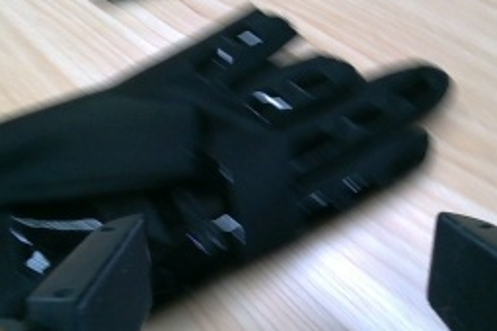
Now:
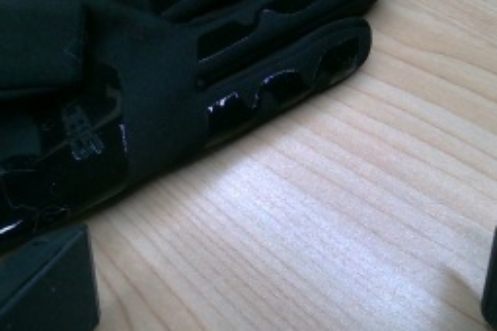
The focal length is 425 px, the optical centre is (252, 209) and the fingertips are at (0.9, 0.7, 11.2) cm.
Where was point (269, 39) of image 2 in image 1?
[348, 146]
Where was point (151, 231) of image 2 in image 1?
[250, 307]
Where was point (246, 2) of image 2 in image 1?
[327, 111]
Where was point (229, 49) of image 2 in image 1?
[314, 152]
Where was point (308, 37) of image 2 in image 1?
[380, 144]
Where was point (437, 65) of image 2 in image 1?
[484, 168]
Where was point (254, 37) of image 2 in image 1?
[335, 143]
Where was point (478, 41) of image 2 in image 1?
out of view
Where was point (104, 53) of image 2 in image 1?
[214, 150]
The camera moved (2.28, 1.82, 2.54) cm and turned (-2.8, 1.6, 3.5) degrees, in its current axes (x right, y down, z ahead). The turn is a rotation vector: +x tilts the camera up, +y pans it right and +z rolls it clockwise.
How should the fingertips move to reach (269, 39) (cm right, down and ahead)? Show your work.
Match in image 1: (348, 146)
Lens distortion: small
With the camera's turn undone = (348, 146) rotated by (2.8, -1.6, -3.5) degrees = (332, 120)
Shift in y = 120 - 39 = 81 px
Pixels from centre = 120 - 209 = -89 px
Depth = (focal length × move down - pixels from centre × move ahead) / shift = (425 × 1.82 - (-89) × 2.54) / 81 = (773.5 - (-226.06)) / 81 = 999.56 / 81 = 12.3 cm
Right of the camera = (x - centre x) × depth / focal length = (269 - 252) × 12.3 / 425 = 0.5 cm
Down from the camera = (y - centre y) × depth / focal length = (39 - 209) × 12.3 / 425 = -4.9 cm
From the fingertips = (right, down, depth) - fingertips = (0.5, -4.9, 12.3) - (0.9, 0.7, 11.2) = (-0.4, -5.6, 1.1) cm
Would closing now pinch that exact spot? no
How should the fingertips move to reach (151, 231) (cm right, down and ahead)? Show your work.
Match in image 1: (250, 307)
Lens distortion: small
With the camera's turn undone = (250, 307) rotated by (2.8, -1.6, -3.5) degrees = (244, 286)
Shift in x = 244 - 151 = 93 px
Pixels from centre = 244 - 252 = -8 px
Depth = (focal length × move right - pixels from centre × move ahead) / shift = (425 × 2.28 - (-8) × 2.54) / 93 = (969 - (-20.32)) / 93 = 989.32 / 93 = 10.6 cm
Right of the camera = (x - centre x) × depth / focal length = (151 - 252) × 10.6 / 425 = -2.5 cm
Down from the camera = (y - centre y) × depth / focal length = (231 - 209) × 10.6 / 425 = 0.5 cm
From the fingertips = (right, down, depth) - fingertips = (-2.5, 0.5, 10.6) - (0.9, 0.7, 11.2) = (-3.4, -0.2, -0.6) cm
Would closing now pinch that exact spot? maybe
